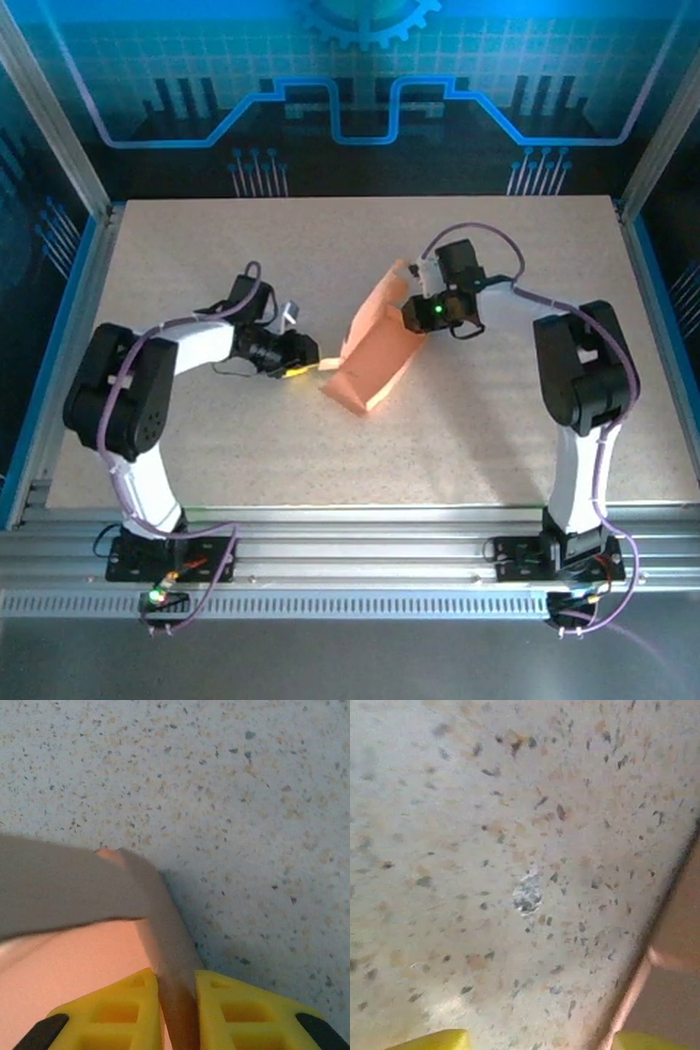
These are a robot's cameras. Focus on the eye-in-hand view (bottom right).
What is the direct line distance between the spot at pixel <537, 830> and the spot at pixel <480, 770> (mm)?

19 mm.

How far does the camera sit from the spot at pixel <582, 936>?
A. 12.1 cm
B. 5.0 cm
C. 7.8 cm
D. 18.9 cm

A

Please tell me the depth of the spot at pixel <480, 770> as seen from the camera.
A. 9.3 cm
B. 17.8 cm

A

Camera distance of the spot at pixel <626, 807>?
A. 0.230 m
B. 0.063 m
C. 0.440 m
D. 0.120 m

D

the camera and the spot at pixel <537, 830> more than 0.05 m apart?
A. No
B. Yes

B

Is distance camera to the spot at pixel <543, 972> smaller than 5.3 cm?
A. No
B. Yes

A

